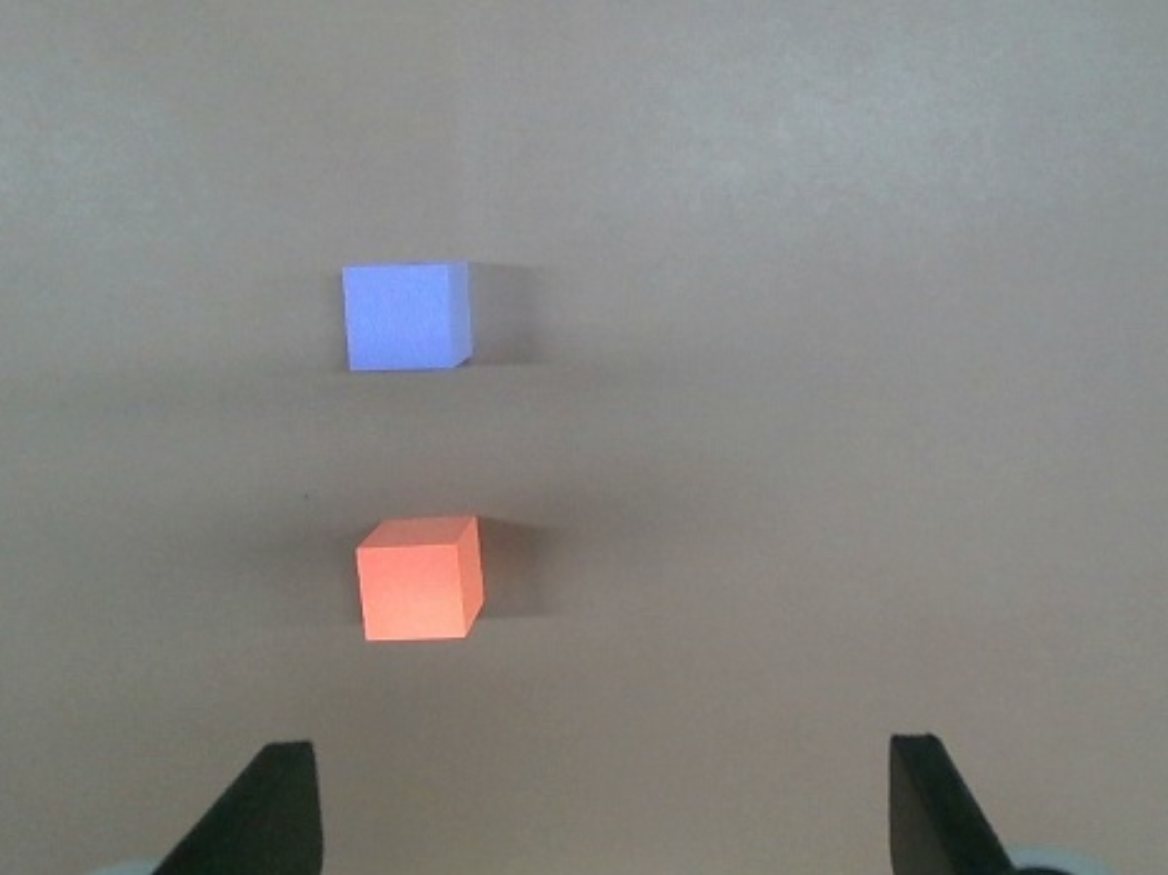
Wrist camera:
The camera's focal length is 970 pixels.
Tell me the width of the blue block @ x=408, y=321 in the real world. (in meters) 0.070 m.
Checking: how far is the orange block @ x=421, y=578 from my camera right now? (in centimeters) 58.3 cm.
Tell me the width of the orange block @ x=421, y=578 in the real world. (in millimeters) 72 mm.
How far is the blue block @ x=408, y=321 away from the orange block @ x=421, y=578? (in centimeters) 15.5 cm.
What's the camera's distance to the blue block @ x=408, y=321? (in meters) 0.555 m.
